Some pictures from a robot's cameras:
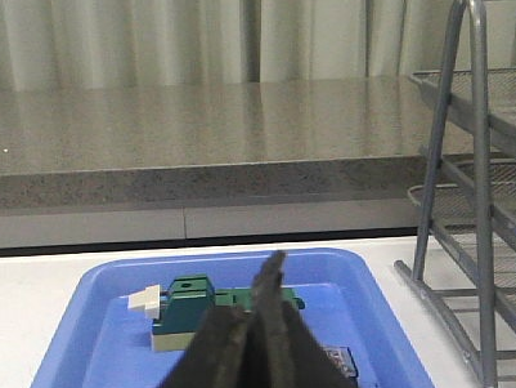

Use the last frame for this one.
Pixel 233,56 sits one hundred twenty-three centimetres from the camera.
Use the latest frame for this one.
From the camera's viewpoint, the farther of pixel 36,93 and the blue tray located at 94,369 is pixel 36,93.
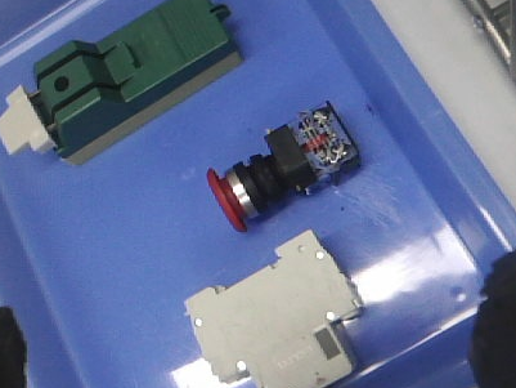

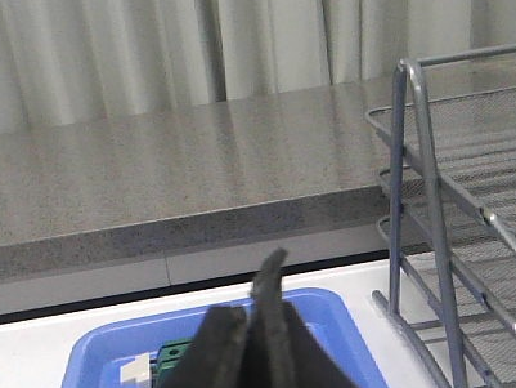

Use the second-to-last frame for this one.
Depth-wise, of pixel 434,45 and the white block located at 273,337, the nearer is the white block located at 273,337.
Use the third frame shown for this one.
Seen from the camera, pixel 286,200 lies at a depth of seventy-one centimetres.
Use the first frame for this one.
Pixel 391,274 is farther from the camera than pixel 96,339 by eleven centimetres.
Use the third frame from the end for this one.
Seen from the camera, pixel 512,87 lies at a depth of sixty-two centimetres.
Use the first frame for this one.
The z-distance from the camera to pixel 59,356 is forty-six centimetres.
